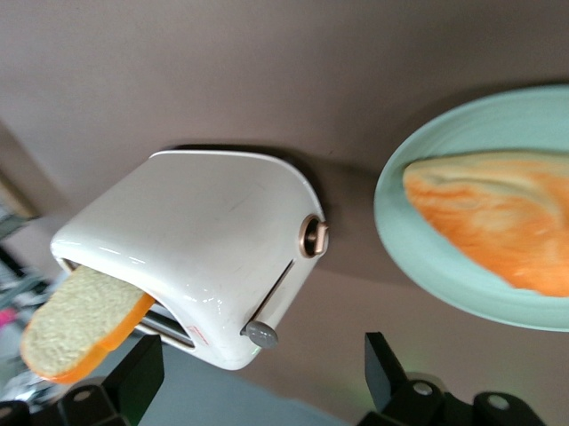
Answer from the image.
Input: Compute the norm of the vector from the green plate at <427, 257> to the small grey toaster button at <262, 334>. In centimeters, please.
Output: about 16.0 cm
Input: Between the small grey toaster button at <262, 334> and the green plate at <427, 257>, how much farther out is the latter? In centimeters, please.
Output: about 6.7 cm
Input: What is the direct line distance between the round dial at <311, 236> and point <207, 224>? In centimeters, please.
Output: about 9.4 cm
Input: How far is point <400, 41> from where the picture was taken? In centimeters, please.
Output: about 21.1 cm
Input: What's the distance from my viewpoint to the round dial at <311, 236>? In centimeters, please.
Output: about 30.2 cm
